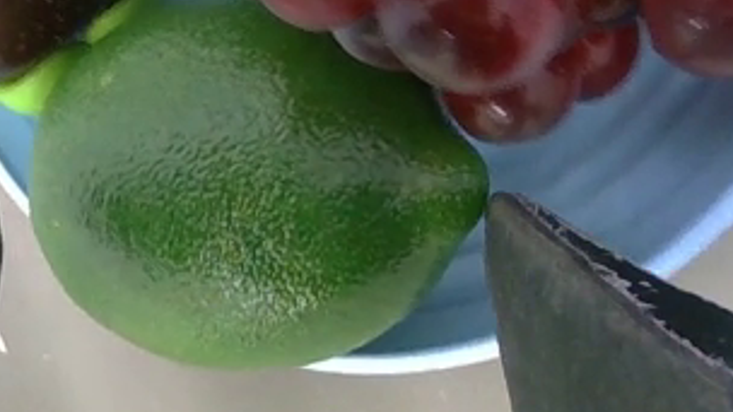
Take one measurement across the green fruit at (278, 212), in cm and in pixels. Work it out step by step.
Physical span ~ 7.2 cm
Opposite edges: (52, 100), (427, 287)
Span in pixels = sqrt((427 - 52)**2 + (287 - 100)**2) = 419 px
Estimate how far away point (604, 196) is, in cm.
16.2
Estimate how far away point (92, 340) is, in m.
0.246
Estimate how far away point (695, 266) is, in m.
0.167
